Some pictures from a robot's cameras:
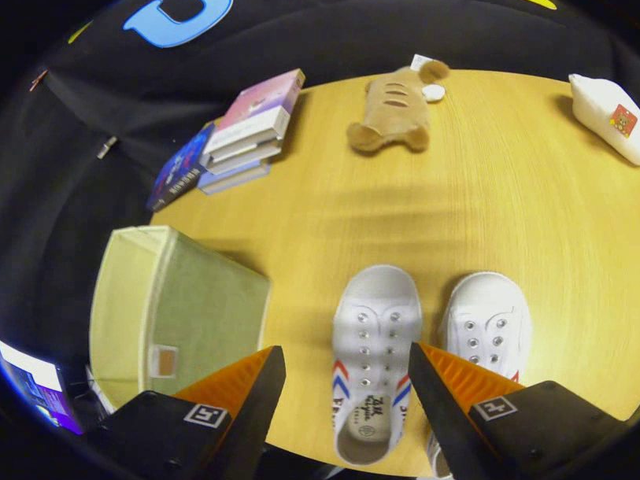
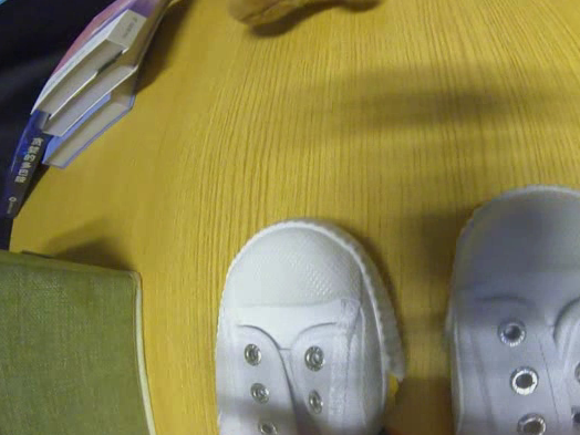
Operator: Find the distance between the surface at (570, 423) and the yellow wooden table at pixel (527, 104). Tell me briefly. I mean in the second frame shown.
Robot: About 17.4 cm apart.
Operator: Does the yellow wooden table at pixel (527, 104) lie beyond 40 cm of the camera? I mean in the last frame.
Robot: no
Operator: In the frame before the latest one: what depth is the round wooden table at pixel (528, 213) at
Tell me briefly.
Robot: 22.8 cm.
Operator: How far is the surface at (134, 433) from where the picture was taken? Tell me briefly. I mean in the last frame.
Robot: Its depth is about 21.9 cm.
